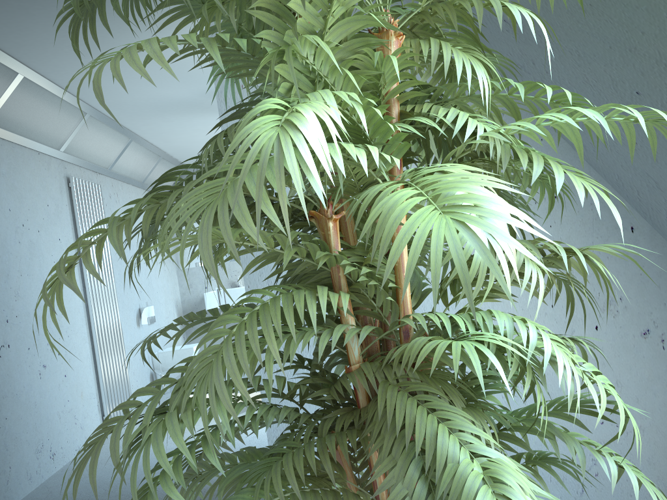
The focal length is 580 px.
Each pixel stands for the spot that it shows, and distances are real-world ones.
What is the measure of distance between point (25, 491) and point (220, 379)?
173 centimetres

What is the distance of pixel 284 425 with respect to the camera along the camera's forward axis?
2.03m

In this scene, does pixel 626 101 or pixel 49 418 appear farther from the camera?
pixel 49 418

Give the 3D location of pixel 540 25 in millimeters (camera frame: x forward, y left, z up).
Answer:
(860, -309, 335)

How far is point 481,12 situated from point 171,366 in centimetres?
161

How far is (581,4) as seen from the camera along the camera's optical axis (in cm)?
95

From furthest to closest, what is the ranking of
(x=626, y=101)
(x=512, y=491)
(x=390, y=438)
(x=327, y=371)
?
1. (x=626, y=101)
2. (x=327, y=371)
3. (x=390, y=438)
4. (x=512, y=491)

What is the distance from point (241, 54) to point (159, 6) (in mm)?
162

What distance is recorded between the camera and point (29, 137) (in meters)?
2.05

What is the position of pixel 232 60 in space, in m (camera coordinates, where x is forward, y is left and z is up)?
(0.90, 0.16, 0.29)

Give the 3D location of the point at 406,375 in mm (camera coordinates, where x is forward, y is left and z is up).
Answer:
(865, -109, -189)

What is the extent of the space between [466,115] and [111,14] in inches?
65.8

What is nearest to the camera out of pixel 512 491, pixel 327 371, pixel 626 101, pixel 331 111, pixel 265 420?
pixel 331 111

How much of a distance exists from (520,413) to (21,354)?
70.1 inches

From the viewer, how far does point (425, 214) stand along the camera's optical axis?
21.5 inches

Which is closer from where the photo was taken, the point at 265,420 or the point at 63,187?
the point at 265,420

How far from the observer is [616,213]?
0.78 m

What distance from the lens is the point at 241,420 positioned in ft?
2.85

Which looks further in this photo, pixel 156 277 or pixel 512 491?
pixel 156 277

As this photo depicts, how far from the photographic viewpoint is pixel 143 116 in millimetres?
2059

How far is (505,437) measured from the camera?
93 cm

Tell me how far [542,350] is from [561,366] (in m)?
0.09

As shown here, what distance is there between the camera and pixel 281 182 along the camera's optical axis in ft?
1.74
